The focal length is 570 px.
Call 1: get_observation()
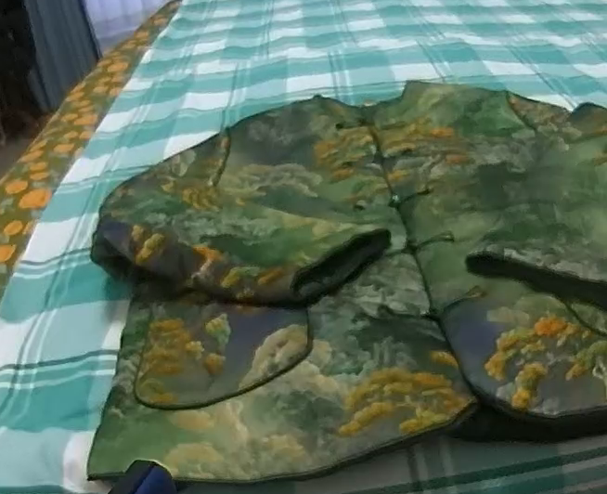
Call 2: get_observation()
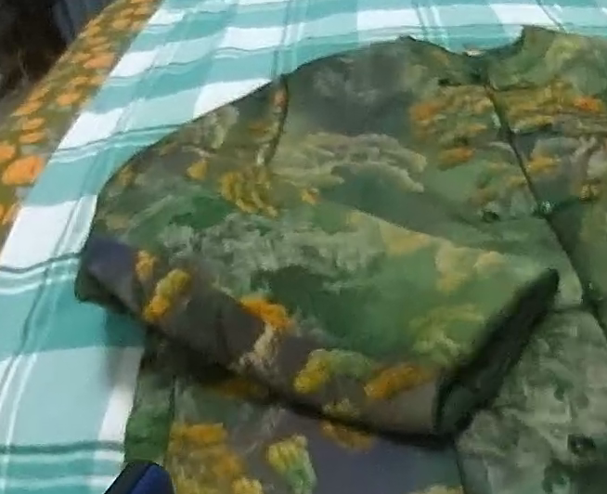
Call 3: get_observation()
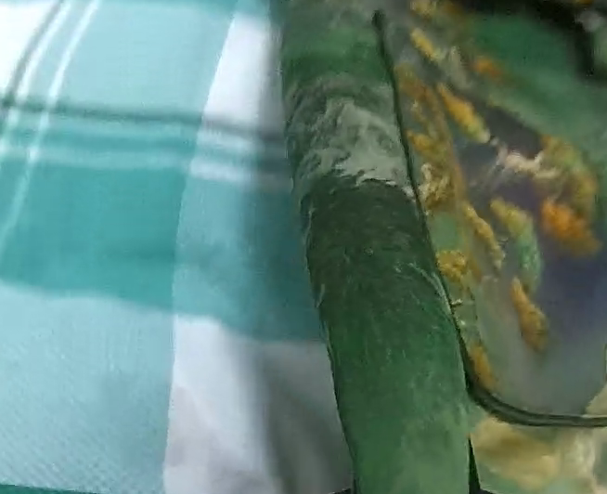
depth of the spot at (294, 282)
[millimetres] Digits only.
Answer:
202
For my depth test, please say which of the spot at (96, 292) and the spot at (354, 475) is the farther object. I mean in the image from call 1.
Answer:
spot at (96, 292)
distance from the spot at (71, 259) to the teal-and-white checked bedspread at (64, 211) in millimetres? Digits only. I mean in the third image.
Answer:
23
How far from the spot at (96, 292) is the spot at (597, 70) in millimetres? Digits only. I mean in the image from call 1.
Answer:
898
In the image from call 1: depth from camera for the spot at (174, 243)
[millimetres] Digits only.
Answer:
498
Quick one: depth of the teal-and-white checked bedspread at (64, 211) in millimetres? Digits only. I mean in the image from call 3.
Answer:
215
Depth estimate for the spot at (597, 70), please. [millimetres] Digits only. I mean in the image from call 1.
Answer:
922
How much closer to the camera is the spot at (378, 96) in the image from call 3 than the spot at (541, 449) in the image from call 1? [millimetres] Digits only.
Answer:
160
